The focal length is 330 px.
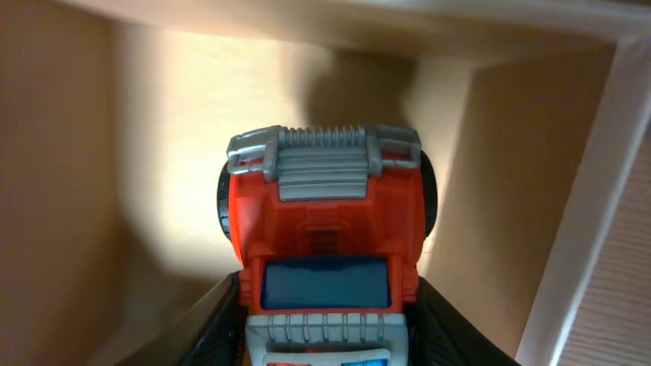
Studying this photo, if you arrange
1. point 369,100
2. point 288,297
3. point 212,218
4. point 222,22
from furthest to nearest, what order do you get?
point 212,218, point 369,100, point 222,22, point 288,297

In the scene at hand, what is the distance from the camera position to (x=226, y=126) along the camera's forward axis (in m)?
0.177

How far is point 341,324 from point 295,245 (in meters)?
0.022

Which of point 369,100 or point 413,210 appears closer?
point 413,210

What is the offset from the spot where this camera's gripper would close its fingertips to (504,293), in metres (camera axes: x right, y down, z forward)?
(0.078, 0.013, 0.046)

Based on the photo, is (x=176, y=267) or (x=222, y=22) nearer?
(x=222, y=22)

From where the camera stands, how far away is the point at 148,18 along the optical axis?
160 millimetres

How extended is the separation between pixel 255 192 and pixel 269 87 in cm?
10.3

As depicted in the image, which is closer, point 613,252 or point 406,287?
point 406,287

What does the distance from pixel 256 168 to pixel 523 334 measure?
0.121 m

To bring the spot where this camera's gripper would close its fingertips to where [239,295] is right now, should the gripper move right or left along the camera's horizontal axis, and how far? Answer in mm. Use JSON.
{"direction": "left", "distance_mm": 21}

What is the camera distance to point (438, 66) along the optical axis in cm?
16.4

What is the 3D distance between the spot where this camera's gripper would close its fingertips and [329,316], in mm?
24

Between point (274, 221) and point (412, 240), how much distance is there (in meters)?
0.035

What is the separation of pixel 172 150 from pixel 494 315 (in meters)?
0.180

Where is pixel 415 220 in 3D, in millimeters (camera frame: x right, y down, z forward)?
(24, 10, 83)

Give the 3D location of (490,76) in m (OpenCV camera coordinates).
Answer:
(0.080, -0.050, 0.156)

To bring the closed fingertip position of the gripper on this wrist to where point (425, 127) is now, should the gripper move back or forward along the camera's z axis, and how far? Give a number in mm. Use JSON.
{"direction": "forward", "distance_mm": 77}

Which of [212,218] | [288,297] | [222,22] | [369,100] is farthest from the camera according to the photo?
[212,218]

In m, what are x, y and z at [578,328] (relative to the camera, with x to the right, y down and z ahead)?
(0.155, 0.089, 0.198)

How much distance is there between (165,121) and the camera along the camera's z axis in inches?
6.98

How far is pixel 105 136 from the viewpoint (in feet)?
0.572

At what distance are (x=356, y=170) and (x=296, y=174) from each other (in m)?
0.015

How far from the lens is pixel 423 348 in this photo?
73 millimetres

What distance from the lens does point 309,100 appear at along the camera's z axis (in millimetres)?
171

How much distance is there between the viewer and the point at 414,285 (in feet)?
0.259

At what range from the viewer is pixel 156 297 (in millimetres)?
205
